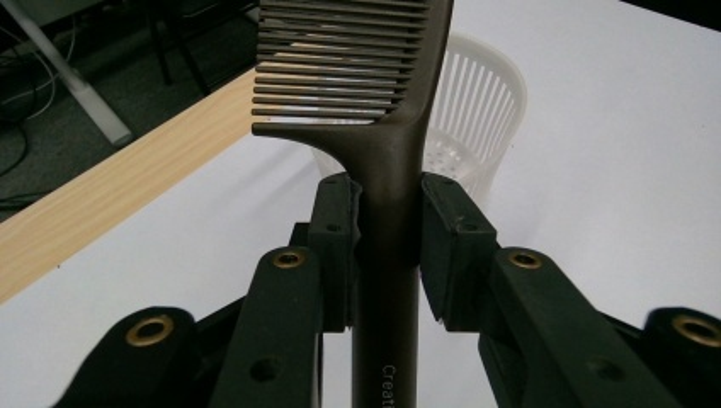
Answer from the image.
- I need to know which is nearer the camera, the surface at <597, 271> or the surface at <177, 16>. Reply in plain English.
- Should be the surface at <597, 271>.
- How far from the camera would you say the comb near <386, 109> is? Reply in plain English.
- The depth is 10.1 centimeters.
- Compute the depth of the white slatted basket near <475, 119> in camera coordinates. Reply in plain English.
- Maybe 27.2 centimeters.
